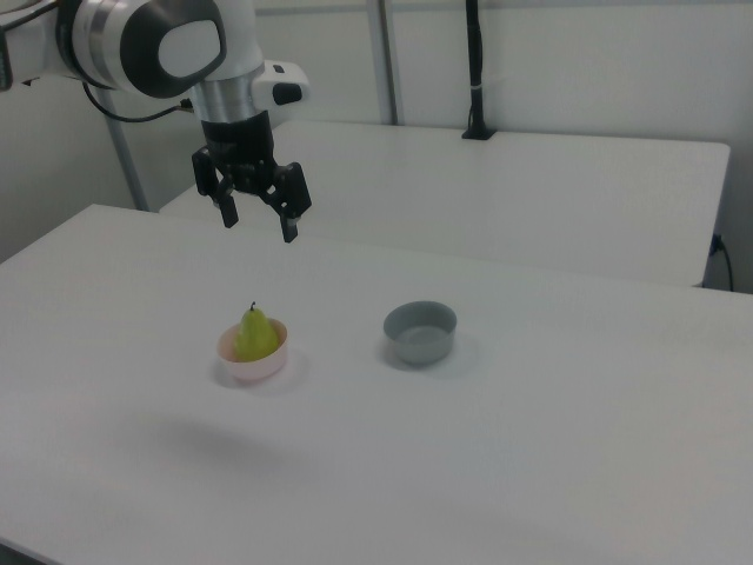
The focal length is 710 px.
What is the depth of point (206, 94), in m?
0.749
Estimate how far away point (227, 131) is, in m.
0.780
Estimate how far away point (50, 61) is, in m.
0.695
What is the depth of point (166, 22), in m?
0.642
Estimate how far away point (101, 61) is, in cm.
65.8
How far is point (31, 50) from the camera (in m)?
0.673
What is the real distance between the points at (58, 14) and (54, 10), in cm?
0.7
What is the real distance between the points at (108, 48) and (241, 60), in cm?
14.0
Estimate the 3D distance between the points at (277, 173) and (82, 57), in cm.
23.8
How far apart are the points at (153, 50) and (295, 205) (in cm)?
24.8
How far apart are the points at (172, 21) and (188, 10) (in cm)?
2.5
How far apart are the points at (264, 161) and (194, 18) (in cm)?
19.4
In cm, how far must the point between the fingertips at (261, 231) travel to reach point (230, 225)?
4.5
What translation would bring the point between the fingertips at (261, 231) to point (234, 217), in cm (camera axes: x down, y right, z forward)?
-1.9, -3.8, 1.6
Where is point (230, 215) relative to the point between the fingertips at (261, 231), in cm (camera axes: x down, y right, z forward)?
-2.0, -4.2, 0.7
